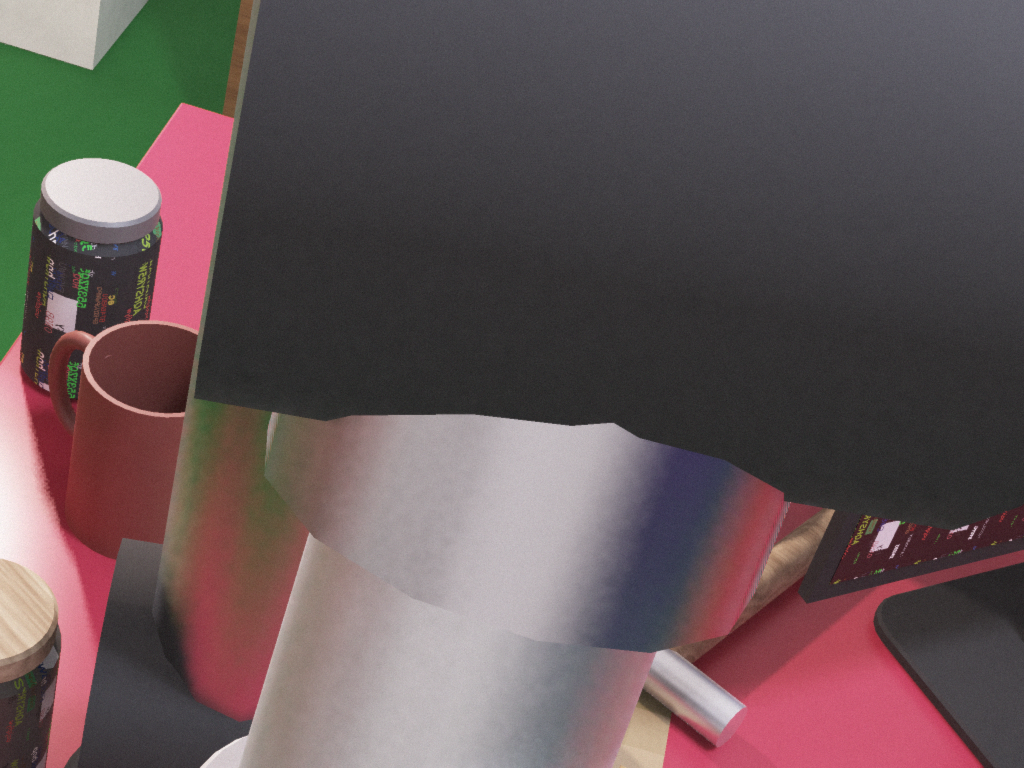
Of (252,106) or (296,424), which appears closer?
(252,106)

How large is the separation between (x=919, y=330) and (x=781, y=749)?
0.818 m

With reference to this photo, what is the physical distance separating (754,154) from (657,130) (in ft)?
0.042

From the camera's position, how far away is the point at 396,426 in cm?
27.4

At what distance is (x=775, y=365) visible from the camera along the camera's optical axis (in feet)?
0.832

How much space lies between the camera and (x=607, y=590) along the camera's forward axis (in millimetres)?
277

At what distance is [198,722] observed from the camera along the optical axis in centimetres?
76.5

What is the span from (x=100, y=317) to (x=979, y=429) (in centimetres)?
87.0

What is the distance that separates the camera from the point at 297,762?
1.014 ft

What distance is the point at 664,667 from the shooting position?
102.9 centimetres

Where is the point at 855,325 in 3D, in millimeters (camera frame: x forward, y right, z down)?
(250, 45, -8)

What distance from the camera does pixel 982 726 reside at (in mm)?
1073

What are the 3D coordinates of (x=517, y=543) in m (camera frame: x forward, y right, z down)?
(0.272, 0.001, 0.023)

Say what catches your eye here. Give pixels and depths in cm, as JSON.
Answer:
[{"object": "jar", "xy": [88, 259], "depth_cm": 105.3}]

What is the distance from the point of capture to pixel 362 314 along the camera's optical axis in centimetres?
24.9

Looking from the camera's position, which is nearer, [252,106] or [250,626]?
[252,106]

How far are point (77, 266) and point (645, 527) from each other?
32.61 inches
